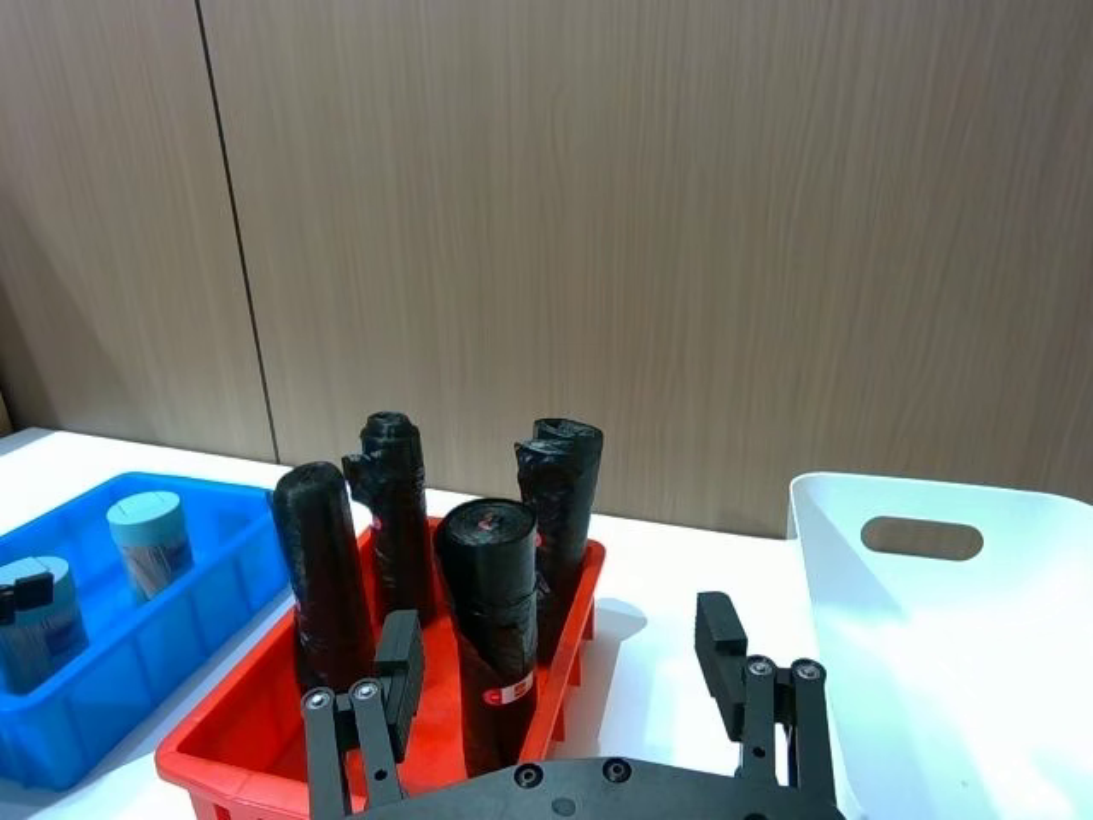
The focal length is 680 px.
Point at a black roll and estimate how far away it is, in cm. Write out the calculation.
Location: (309, 503)
Endpoints: (292, 582), (358, 572)
Size in pixels = sqrt((358 - 292)**2 + (582 - 572)**2) = 67 px
True size ~ 3.6 cm
Distance = focal length * true size / size in pixels = 680 * 3.6 / 67 = 36.5 cm
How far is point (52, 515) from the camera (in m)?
0.52
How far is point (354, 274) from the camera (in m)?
0.65
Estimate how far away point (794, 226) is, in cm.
52.0
